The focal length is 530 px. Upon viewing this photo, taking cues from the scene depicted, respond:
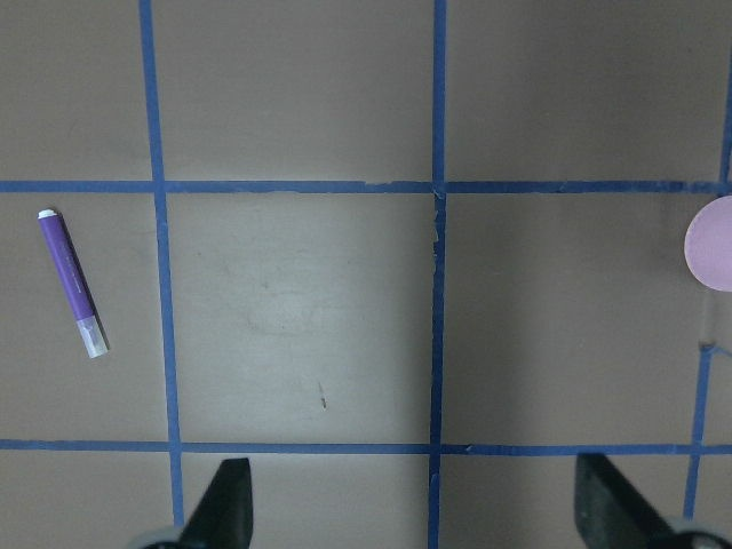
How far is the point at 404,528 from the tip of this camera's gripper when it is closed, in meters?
0.393

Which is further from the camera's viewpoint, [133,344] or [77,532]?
[77,532]

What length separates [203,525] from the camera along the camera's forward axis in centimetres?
11.1

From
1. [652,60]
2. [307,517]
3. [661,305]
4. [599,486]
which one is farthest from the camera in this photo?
[307,517]

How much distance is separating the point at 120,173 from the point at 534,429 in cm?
43.3

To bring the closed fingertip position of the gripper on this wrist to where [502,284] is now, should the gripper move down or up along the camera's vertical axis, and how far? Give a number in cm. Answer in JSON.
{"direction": "up", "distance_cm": 5.1}

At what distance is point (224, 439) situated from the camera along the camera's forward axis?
49.5cm

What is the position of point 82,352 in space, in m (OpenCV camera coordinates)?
(-0.260, 0.069, 0.482)

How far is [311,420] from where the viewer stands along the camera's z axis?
0.491 meters

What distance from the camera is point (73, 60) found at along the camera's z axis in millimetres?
441

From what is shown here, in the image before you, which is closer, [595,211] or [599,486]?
[599,486]

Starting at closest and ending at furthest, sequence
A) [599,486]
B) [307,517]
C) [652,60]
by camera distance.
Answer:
[599,486], [652,60], [307,517]

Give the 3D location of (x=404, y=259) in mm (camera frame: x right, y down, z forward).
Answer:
(31, -15, 465)

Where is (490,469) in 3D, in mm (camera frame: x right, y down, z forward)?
(113, 181, 496)

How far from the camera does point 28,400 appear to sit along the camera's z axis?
0.490 meters

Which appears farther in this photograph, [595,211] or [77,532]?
[77,532]

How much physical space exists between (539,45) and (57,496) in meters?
0.598

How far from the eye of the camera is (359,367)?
482 mm

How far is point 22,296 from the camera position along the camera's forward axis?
1.555 ft

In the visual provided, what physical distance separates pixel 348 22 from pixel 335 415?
13.44 inches

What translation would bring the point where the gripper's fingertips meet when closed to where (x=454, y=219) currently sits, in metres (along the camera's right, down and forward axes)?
(0.062, -0.107, 0.299)

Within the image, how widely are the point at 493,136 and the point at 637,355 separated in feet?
0.769

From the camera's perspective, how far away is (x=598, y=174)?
0.451 m

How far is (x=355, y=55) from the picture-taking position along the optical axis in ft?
1.437

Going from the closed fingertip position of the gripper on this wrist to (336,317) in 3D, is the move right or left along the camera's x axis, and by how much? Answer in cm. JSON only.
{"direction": "left", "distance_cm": 4.1}

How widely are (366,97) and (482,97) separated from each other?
0.096 meters

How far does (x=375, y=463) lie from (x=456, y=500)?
0.280ft
